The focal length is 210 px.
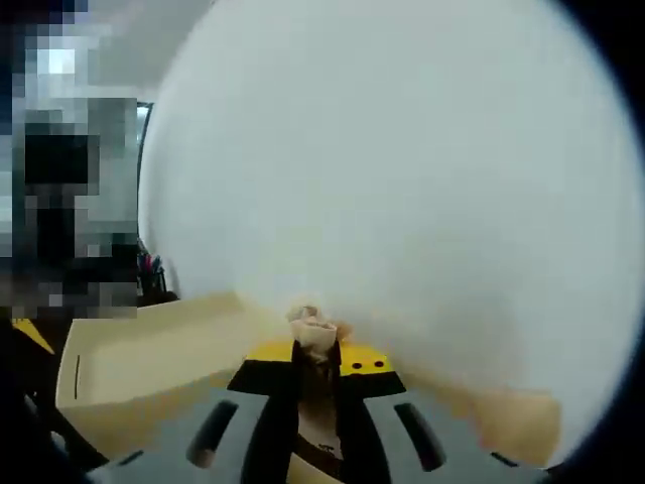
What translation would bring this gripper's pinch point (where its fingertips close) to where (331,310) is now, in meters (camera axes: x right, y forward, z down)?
(-0.002, 0.031, -0.002)

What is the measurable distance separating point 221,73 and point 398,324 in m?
0.467

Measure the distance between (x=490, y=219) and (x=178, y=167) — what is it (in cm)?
57.6

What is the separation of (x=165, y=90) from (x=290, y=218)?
156.5cm

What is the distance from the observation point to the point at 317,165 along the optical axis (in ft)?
0.511

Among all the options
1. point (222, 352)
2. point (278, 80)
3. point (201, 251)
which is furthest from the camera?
point (201, 251)

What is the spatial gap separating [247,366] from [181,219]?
443mm

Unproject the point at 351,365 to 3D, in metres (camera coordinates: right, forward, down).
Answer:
(0.013, 0.076, 0.051)

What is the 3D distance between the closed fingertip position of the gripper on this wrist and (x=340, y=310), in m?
0.027

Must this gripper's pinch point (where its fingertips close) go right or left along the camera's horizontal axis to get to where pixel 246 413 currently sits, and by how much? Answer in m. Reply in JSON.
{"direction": "left", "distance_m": 0.033}

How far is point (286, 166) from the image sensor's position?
177 millimetres

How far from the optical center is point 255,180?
0.208 m

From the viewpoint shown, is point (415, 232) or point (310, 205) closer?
point (415, 232)

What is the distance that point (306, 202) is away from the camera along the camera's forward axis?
0.166 m

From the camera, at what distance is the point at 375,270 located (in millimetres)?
134

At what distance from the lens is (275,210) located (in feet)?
0.626

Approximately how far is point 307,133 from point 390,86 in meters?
0.077

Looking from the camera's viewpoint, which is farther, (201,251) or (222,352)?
(201,251)

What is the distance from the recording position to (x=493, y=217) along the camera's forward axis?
0.279ft

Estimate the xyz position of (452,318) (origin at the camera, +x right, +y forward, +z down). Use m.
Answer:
(0.078, 0.102, 0.045)

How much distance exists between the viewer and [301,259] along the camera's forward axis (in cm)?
17.4

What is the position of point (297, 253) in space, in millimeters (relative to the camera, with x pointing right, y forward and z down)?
(-18, 176, 10)

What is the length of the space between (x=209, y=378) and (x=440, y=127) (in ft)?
0.693

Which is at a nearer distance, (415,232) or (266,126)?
(415,232)

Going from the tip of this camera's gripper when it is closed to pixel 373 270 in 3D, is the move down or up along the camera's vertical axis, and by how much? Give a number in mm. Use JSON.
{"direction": "up", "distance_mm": 36}

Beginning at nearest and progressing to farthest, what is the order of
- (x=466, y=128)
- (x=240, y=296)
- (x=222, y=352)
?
(x=466, y=128)
(x=222, y=352)
(x=240, y=296)

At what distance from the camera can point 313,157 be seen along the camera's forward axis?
0.158m
